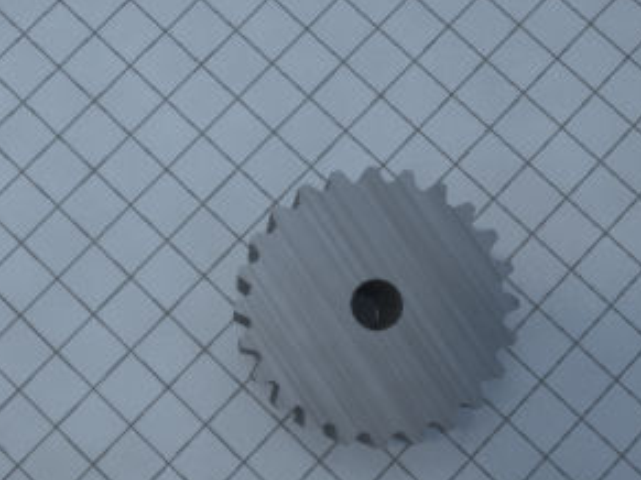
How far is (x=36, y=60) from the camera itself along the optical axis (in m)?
0.124

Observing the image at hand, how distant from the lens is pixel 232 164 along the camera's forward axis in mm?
124

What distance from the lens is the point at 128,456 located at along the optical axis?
0.114 meters

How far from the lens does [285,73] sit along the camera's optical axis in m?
0.128

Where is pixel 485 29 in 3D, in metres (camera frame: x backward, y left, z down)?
(-0.133, -0.026, -0.034)

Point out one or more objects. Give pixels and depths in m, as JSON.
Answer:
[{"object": "gear", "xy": [406, 287], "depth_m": 0.106}]

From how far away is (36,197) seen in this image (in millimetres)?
120

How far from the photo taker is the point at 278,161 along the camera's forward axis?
4.94 inches

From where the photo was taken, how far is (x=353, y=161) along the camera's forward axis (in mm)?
127

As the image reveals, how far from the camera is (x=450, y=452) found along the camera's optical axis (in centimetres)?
12.0
